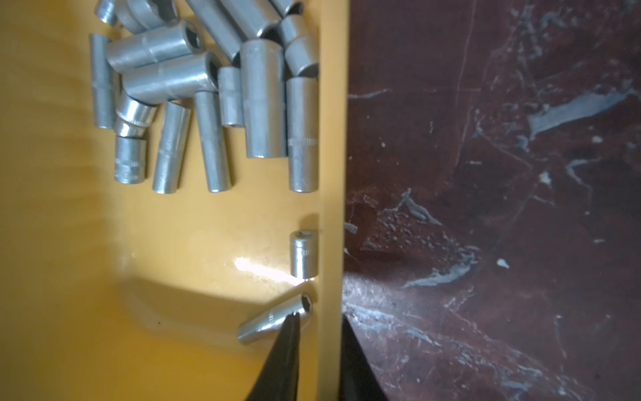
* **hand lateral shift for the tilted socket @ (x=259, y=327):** 1.3 in to the left
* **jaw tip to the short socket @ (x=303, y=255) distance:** 1.2 in
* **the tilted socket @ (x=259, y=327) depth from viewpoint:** 5.1 in
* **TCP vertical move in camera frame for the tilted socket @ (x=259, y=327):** Down
